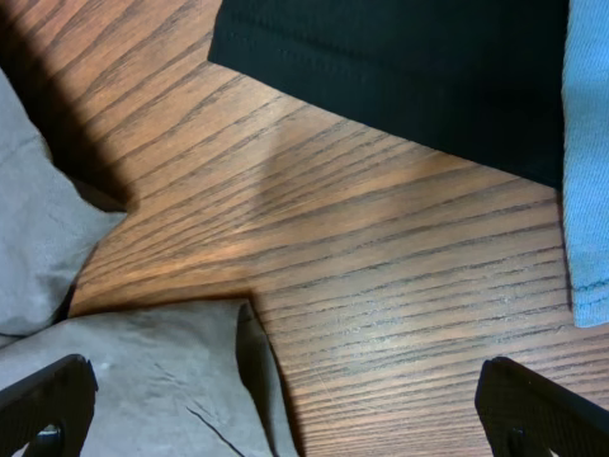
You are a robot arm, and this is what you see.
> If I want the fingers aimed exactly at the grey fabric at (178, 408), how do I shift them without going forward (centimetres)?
5.5 cm to the left; 10.0 cm down
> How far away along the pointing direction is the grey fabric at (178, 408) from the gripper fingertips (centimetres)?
Approximately 8.0 cm
